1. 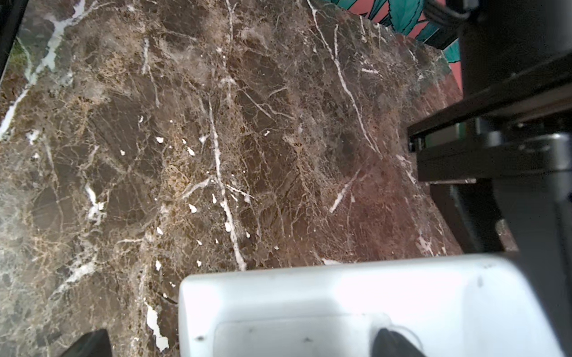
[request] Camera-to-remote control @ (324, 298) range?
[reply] 10.9 centimeters.
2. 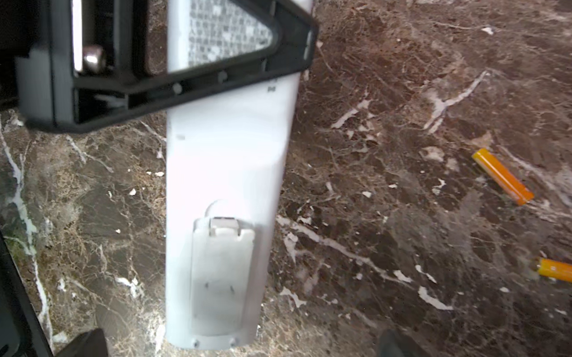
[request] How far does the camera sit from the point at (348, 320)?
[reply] 22.4 centimeters.
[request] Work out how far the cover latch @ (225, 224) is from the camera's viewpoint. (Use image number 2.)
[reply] 12.3 centimeters.
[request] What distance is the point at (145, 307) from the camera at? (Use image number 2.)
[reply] 23.8 centimeters.
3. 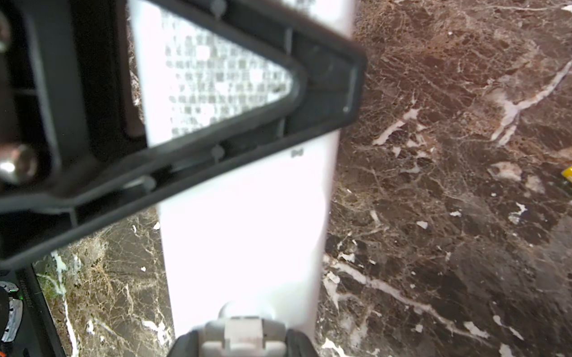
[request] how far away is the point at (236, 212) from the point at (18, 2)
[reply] 5.7 centimeters.
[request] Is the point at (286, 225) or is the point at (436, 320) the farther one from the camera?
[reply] The point at (436, 320).
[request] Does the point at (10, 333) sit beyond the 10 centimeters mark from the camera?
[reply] Yes.
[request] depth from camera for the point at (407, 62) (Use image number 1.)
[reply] 60.0 centimeters.
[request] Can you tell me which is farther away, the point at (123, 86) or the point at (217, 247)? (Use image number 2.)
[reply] The point at (217, 247).
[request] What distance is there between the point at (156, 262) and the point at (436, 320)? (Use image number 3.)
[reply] 20.9 centimeters.
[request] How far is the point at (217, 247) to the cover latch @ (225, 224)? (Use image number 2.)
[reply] 1.0 centimeters.
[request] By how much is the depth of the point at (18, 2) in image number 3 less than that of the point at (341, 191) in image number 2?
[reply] 21.4 centimeters.
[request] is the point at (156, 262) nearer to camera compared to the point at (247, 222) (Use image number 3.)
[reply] No.
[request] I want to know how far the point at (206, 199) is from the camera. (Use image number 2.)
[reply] 11.9 centimeters.
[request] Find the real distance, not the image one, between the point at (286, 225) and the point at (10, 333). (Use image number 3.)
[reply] 32.8 centimeters.
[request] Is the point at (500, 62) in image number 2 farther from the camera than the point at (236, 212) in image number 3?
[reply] Yes.
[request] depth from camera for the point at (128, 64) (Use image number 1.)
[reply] 28.4 centimeters.
